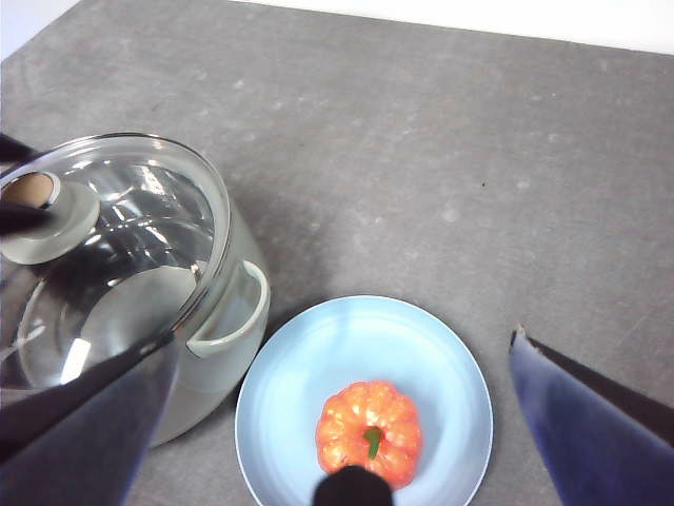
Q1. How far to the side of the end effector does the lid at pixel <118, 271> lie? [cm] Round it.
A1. left by 22 centimeters

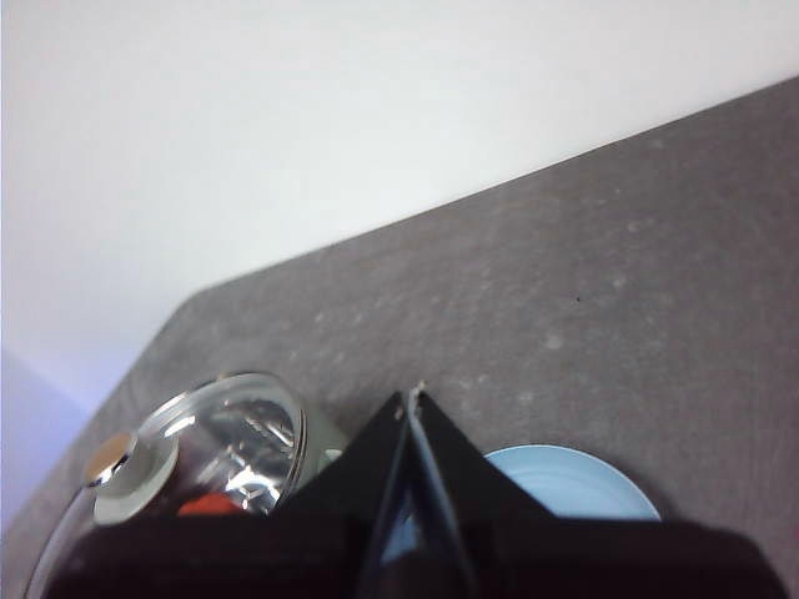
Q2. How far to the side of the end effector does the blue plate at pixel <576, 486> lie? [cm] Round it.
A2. right by 12 centimeters

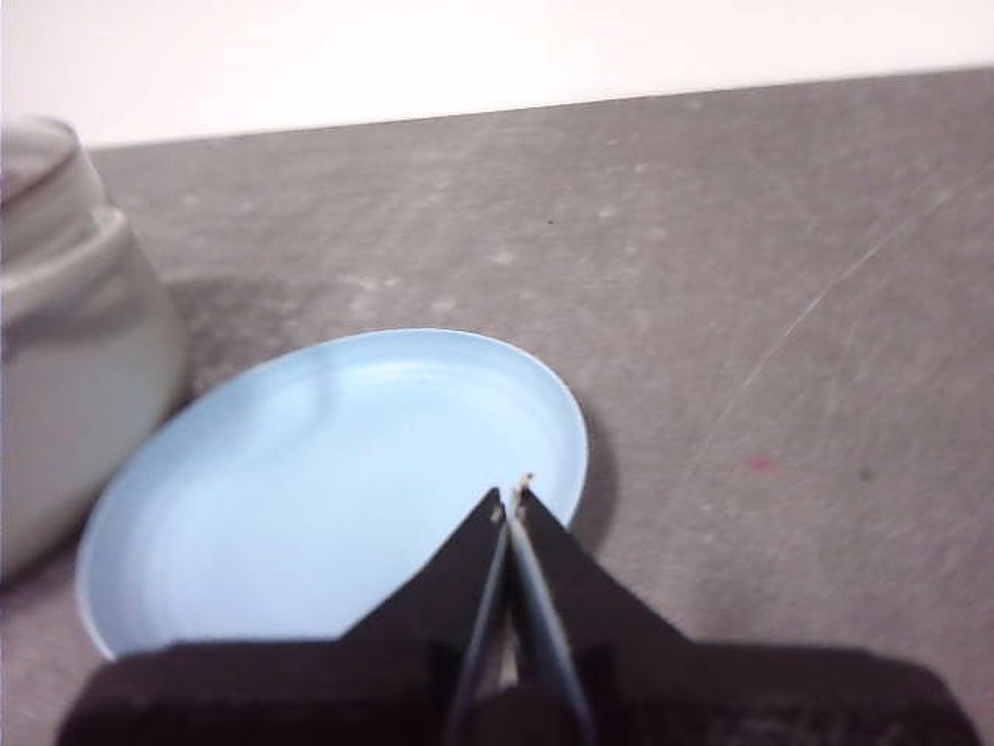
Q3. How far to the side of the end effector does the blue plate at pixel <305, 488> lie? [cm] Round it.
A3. left by 9 centimeters

